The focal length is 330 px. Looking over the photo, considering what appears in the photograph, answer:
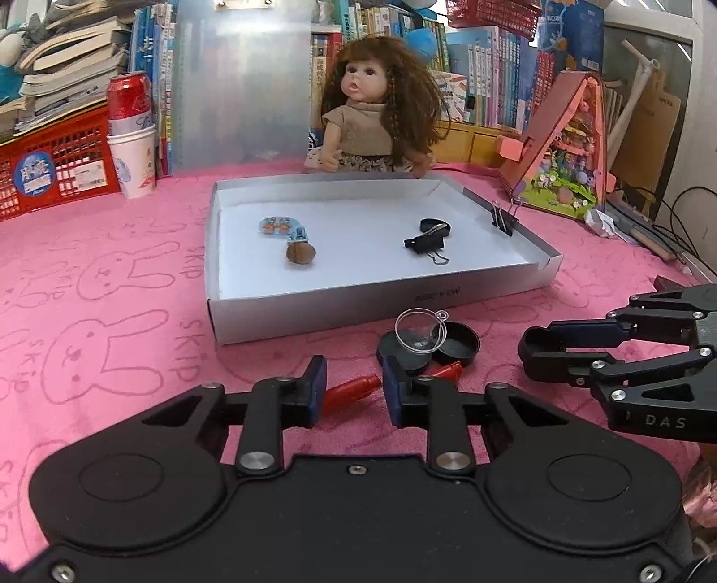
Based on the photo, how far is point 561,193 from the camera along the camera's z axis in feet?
1.502

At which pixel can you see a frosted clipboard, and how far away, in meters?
(244,80), 0.438 meters

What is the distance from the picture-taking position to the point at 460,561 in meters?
0.035

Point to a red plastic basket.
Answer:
[49,165]

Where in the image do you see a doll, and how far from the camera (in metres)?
[371,112], 0.435 metres

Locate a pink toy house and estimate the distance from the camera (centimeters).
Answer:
(564,143), 42.5 centimeters

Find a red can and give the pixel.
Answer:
(130,96)

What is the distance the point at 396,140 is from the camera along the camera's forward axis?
0.458m

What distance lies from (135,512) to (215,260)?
0.230 metres

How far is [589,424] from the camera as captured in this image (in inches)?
2.42

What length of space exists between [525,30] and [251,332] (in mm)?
802

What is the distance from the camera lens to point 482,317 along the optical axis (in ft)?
0.799

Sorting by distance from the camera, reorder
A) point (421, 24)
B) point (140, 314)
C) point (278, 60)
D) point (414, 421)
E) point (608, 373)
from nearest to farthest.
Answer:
point (414, 421)
point (608, 373)
point (140, 314)
point (278, 60)
point (421, 24)

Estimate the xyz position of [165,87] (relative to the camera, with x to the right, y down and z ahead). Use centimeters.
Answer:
(-29.8, -30.4, 39.0)

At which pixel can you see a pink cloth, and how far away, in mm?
(112, 314), 204 mm

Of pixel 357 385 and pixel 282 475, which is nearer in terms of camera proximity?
pixel 282 475

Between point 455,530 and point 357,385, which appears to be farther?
point 357,385

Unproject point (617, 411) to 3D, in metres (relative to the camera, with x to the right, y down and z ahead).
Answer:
(0.117, 0.058, 0.108)

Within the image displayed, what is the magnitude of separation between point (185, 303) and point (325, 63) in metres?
0.444

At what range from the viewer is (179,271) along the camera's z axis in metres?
0.258

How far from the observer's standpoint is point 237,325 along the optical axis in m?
0.189

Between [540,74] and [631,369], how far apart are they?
0.751 m

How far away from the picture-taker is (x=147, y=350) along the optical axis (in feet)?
0.600
